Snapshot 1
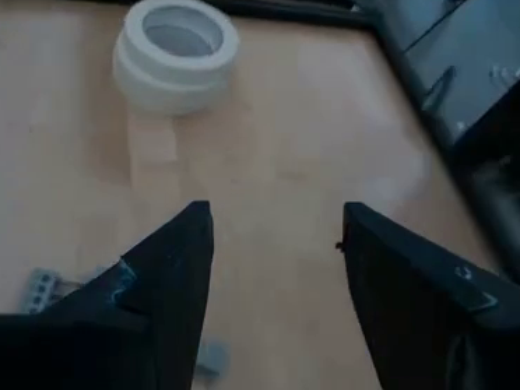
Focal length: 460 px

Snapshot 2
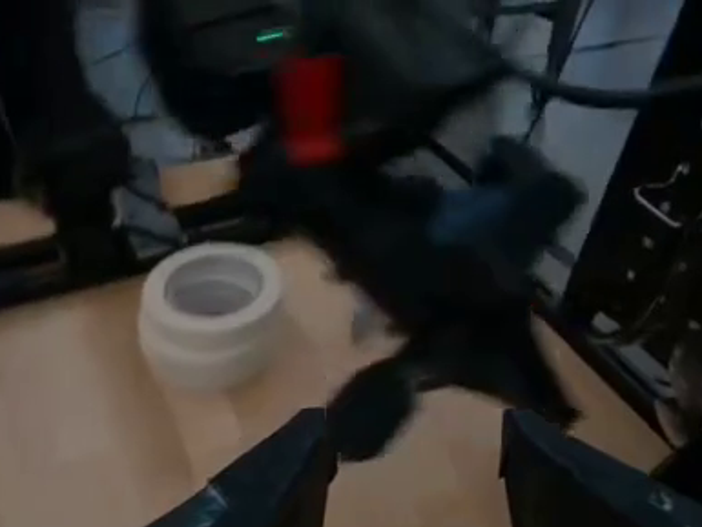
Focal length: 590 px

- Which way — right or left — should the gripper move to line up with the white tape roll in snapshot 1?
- Left.
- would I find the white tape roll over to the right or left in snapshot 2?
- Left.
